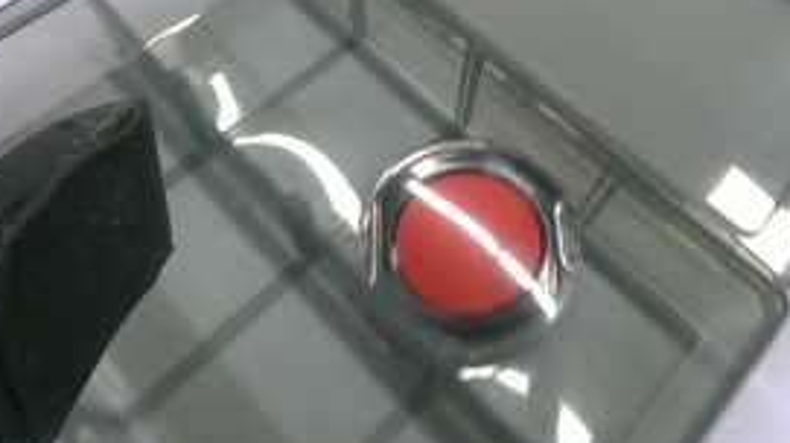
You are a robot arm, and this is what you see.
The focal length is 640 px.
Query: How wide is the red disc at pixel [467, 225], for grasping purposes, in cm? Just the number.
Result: 4.1
